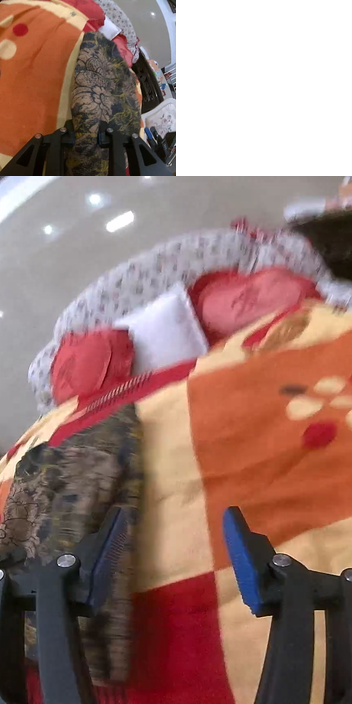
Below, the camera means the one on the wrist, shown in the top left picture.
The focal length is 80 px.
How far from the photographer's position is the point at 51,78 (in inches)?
4.09

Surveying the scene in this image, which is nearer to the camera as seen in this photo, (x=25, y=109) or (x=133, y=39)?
(x=25, y=109)

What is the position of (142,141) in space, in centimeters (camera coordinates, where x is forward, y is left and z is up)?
(5.2, -5.1, -4.8)

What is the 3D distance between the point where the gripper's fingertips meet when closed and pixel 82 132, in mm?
56

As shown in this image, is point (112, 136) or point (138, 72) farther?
point (138, 72)

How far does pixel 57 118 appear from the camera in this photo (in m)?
0.096

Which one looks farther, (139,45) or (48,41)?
(139,45)

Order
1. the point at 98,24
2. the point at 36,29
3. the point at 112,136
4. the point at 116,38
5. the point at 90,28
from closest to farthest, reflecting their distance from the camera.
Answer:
the point at 112,136, the point at 36,29, the point at 90,28, the point at 98,24, the point at 116,38

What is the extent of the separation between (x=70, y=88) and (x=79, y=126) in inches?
2.42

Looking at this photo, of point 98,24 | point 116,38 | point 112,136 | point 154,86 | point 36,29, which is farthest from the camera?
point 154,86

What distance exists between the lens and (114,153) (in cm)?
4.6

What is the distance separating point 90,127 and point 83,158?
3.5cm

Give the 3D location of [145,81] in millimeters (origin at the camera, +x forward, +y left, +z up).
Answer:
(972, -825, 103)

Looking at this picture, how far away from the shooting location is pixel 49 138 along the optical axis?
62mm

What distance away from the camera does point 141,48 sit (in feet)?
3.646

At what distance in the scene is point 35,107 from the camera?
3.25 inches

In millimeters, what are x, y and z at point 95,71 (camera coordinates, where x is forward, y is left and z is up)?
(102, -10, 21)

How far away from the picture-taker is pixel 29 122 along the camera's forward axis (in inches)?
2.86

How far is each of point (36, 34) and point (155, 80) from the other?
49.24 inches

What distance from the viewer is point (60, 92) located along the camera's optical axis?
109mm

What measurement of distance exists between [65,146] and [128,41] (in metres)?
1.037

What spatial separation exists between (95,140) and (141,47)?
1.606m

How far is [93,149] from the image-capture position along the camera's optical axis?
0.209ft

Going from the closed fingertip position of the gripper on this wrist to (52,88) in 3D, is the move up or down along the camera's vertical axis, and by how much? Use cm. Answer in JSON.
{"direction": "up", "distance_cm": 4.1}

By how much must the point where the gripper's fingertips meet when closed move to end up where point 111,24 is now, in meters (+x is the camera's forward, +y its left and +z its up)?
(0.417, -0.216, 0.597)

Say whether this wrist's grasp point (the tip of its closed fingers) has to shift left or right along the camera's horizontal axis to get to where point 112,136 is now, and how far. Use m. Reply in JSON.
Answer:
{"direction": "right", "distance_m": 0.028}

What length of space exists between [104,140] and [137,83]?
583mm
